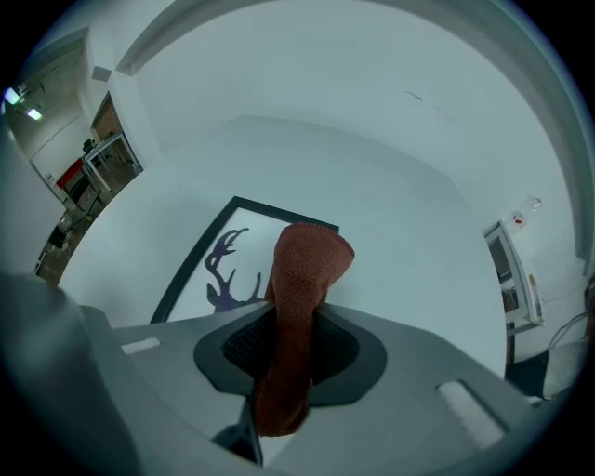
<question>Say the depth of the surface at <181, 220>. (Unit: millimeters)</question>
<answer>Approximately 168 millimeters.</answer>
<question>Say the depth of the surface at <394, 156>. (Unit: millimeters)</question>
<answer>Approximately 404 millimeters.</answer>
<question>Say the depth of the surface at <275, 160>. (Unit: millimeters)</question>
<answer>Approximately 276 millimeters.</answer>
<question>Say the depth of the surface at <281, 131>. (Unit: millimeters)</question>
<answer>Approximately 406 millimeters.</answer>
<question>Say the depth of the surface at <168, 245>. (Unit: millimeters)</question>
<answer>Approximately 144 millimeters.</answer>
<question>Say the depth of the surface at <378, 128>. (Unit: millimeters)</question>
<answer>Approximately 450 millimeters.</answer>
